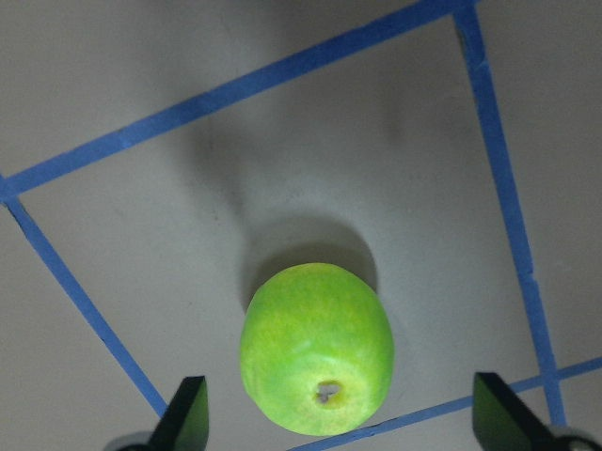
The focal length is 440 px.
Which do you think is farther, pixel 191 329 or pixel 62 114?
pixel 191 329

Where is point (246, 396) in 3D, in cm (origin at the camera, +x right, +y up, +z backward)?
(-3.6, -10.8, -27.8)

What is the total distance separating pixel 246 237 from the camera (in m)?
0.23

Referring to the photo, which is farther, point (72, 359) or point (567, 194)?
point (72, 359)

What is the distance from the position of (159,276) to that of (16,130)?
0.10 m

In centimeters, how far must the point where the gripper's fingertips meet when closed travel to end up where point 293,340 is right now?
3.8

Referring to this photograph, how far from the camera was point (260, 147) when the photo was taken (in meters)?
0.21

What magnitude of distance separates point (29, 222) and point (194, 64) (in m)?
0.12

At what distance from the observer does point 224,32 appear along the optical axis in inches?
7.54

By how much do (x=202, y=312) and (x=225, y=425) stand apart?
8.9cm

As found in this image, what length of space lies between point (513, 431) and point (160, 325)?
0.20 m

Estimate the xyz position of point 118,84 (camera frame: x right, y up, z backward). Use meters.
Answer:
(-0.085, 0.066, -0.199)

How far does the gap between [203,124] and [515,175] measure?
0.16 metres

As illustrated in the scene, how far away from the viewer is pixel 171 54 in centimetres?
19.5

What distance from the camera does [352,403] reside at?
203 mm

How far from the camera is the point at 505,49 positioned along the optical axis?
0.645 feet

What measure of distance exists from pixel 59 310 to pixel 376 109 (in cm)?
20.7

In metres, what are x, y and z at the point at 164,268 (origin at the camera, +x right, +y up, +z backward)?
(-0.076, -0.022, -0.239)

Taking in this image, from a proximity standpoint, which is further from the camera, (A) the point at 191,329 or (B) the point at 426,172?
(A) the point at 191,329

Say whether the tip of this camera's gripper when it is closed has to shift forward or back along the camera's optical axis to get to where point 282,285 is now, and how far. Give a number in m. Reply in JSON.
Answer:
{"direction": "forward", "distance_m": 0.051}

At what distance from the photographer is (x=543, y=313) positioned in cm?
25.6

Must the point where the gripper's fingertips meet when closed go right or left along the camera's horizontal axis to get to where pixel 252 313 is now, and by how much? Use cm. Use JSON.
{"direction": "left", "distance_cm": 3.7}

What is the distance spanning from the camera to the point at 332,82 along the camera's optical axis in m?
0.20

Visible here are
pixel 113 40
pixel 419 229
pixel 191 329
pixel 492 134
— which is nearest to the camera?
pixel 113 40

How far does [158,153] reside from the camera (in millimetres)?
213

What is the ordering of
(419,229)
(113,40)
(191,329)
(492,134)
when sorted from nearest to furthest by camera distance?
(113,40) → (492,134) → (419,229) → (191,329)

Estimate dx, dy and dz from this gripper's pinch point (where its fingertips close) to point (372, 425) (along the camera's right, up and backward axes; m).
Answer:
(0.034, -0.075, -0.132)
